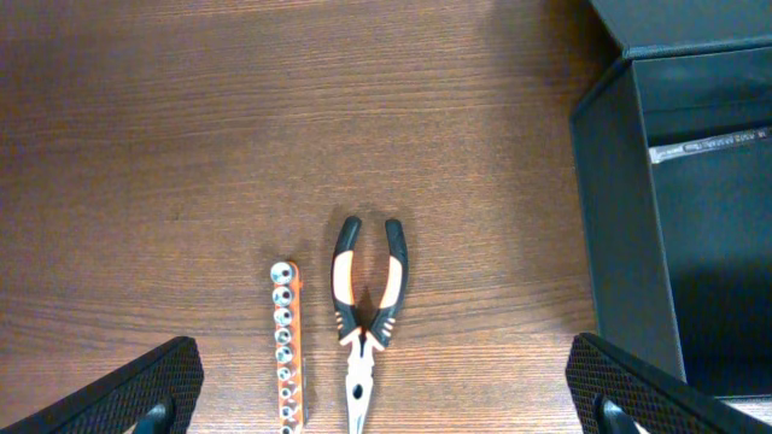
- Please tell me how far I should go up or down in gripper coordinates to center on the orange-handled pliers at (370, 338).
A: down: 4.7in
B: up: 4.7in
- A
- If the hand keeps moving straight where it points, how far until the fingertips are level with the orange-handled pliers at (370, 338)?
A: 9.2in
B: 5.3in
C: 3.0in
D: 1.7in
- B
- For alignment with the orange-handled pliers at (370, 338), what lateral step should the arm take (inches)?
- left: 0.4in
